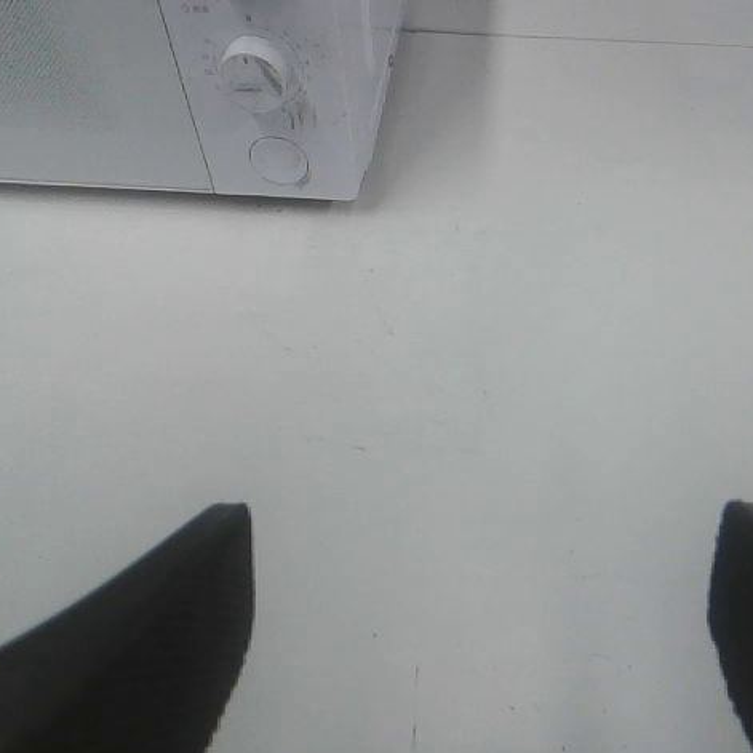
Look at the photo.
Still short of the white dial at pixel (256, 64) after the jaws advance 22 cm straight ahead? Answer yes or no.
yes
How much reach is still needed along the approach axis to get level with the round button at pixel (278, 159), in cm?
Estimated 40.5 cm.
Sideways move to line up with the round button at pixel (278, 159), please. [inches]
Should be 4.7 in left.
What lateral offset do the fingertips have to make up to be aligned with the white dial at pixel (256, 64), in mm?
That's 114 mm left.
